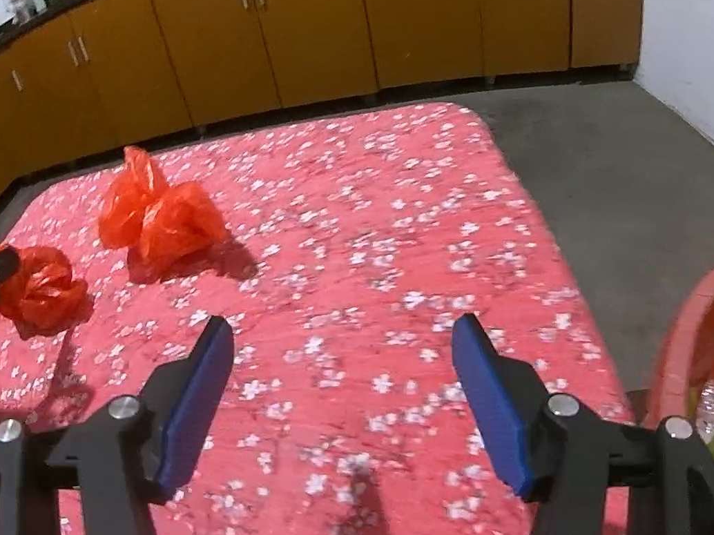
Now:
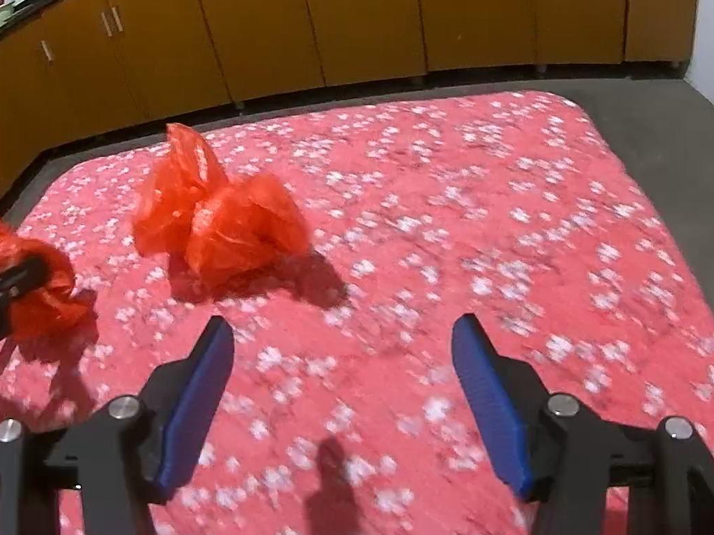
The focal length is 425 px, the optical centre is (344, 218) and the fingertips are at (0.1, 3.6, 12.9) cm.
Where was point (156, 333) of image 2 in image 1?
[117, 307]
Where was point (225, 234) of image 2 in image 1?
[166, 227]
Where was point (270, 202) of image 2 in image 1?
[192, 199]
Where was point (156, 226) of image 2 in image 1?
[116, 225]
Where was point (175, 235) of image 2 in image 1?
[131, 232]
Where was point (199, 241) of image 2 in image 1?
[147, 234]
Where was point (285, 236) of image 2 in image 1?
[206, 225]
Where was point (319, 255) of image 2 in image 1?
[239, 243]
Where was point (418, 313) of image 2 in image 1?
[306, 280]
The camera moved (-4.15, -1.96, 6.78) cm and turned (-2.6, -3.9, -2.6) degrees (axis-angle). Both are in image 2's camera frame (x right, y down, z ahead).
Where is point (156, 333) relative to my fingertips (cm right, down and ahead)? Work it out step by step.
In image 1: (117, 307)
Lens distortion: significant, but it mostly cancels in the depth
With the camera's turn undone = (117, 307) rotated by (2.6, 3.9, 2.6) degrees = (151, 275)
Shift in y = 275 - 333 = -58 px
Pixels from centre = 275 - 218 = 57 px
Depth = (focal length × move down - pixels from centre × move ahead) / shift = (425 × (-1.96) - 57 × 6.78) / (-58) = (-833 - 386.46) / (-58) = -1219.46 / (-58) = 21.0 cm
Right of the camera ≈ -10.3 cm
Down from the camera ≈ 6.3 cm
Offset = (right, down, depth) - fingertips = (-10.3, 6.3, 21.0) - (0.1, 3.6, 12.9) = (-10.4, 2.7, 8.1) cm
If I closed now, would that point be between the fingertips? no
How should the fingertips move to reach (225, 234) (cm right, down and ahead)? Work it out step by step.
In image 1: (166, 227)
Lens distortion: small
With the camera's turn undone = (166, 227) rotated by (2.6, 3.9, 2.6) degrees = (199, 200)
Shift in y = 200 - 234 = -34 px
Pixels from centre = 200 - 218 = -18 px
Depth = (focal length × move down - pixels from centre × move ahead) / shift = (425 × (-1.96) - (-18) × 6.78) / (-34) = (-833 - (-122.04)) / (-34) = -710.96 / (-34) = 20.9 cm
Right of the camera = (x - centre x) × depth / focal length = (225 - 344) × 20.9 / 425 = -5.9 cm
Down from the camera = (y - centre y) × depth / focal length = (234 - 218) × 20.9 / 425 = 0.8 cm
Offset = (right, down, depth) - fingertips = (-5.9, 0.8, 20.9) - (0.1, 3.6, 12.9) = (-6.0, -2.8, 8.0) cm
If I closed now, would that point be between the fingertips? no
